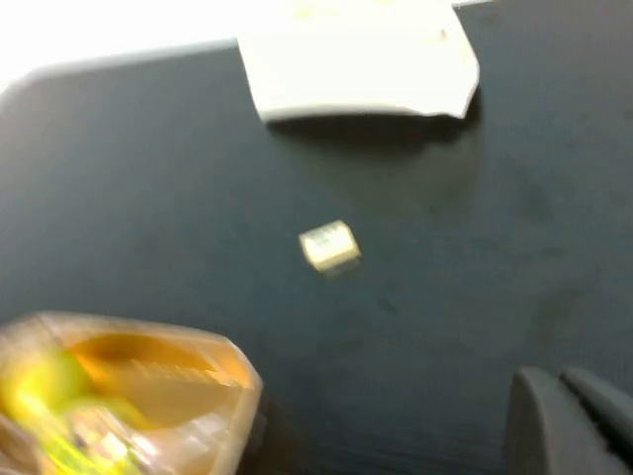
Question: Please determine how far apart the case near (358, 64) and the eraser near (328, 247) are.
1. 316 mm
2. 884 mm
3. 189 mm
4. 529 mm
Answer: 3.

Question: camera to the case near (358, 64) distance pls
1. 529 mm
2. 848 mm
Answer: 1.

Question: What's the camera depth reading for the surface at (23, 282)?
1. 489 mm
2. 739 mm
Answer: 1.

